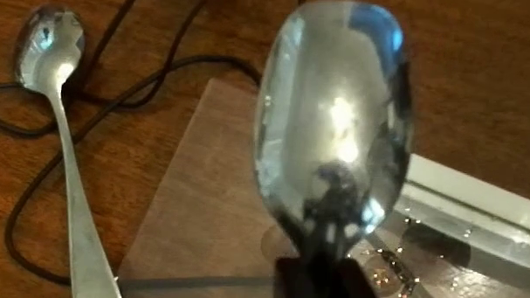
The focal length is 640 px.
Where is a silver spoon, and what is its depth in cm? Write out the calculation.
Position in the image: (333, 120)
Edges: (333, 0), (333, 259)
Apparent size = 259 - 0 = 259 px
True size ≈ 6.4 cm
Depth = focal length * true size / apparent size = 640 * 6.4 / 259 = 15.8 cm
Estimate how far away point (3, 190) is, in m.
0.34
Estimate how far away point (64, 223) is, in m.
0.33
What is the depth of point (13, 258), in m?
0.33
